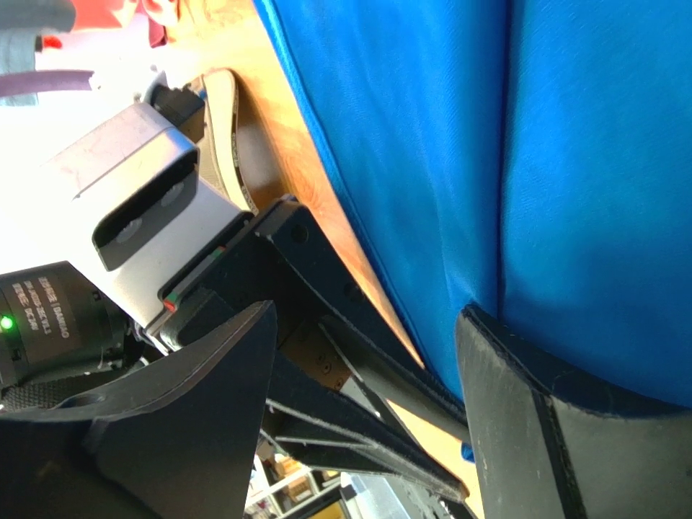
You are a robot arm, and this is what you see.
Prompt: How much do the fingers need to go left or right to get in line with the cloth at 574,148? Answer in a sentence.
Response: The side offset from the fingertips to the cloth at 574,148 works out to 0.042 meters to the right.

